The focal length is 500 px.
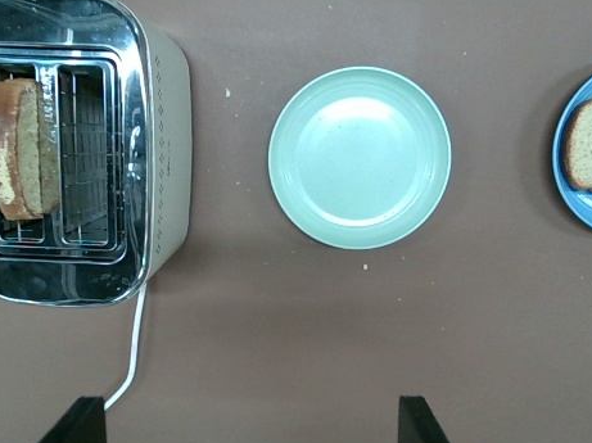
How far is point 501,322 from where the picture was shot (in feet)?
1.992

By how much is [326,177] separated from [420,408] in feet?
1.428

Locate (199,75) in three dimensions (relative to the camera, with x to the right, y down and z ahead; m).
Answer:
(-0.107, -0.162, 0.548)

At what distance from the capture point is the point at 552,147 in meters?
0.568

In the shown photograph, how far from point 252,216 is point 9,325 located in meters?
0.329

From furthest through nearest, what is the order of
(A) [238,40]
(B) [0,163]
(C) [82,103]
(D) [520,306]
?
(D) [520,306] → (A) [238,40] → (C) [82,103] → (B) [0,163]

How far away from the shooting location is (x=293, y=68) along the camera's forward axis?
0.548 m

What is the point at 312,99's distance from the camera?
53.9 cm

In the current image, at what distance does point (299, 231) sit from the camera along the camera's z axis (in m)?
0.582

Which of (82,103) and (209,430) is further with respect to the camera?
(209,430)

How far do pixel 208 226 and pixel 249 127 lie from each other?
124 millimetres

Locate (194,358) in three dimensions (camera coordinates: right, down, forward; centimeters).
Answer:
(-12.5, 16.9, 61.0)

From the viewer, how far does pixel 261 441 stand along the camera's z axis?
24.89 inches

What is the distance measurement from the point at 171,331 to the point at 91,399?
18.74 inches

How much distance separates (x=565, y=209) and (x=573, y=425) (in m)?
0.280

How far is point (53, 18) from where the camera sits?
0.362 metres

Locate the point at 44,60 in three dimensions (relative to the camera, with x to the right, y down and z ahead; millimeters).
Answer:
(-190, -121, 368)

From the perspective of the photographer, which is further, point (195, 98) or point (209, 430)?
point (209, 430)

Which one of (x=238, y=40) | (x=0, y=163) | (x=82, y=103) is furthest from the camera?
(x=238, y=40)

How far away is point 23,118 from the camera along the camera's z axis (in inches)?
13.69

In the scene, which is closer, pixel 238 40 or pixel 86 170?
pixel 86 170

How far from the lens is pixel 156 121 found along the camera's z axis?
1.308 feet

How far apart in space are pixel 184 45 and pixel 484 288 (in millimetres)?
446
